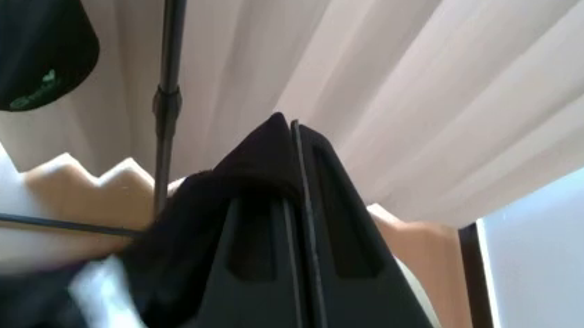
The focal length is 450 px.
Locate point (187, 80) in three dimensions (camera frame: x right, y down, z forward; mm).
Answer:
(-214, -168, 896)

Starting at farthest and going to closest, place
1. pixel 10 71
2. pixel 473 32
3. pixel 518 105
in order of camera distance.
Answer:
pixel 518 105
pixel 473 32
pixel 10 71

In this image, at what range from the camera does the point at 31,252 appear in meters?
1.152

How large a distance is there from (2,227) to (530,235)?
146.5 centimetres

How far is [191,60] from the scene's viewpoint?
843mm

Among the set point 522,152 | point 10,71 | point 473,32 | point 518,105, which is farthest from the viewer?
point 522,152

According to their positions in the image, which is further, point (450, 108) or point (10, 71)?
point (450, 108)

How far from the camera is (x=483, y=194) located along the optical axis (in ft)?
4.372

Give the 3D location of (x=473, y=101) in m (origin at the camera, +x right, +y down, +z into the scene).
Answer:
(0.358, -0.123, 0.921)

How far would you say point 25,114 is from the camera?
99.5 cm

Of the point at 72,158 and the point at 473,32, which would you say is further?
the point at 72,158

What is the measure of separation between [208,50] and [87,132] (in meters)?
0.413

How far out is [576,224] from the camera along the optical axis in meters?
1.172

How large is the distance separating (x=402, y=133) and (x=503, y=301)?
2.250 ft

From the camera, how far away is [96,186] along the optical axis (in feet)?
4.260

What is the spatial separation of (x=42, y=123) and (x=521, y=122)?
1.110 m

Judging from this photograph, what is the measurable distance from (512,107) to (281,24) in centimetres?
51.1

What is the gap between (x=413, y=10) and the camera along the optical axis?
0.709 m

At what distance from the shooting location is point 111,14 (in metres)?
0.762

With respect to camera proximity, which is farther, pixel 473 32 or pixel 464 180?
pixel 464 180

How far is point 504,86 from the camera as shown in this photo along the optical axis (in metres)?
0.874

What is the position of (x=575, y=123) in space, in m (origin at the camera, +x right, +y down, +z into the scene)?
(0.595, -0.085, 0.993)

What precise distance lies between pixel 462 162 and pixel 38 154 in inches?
44.25
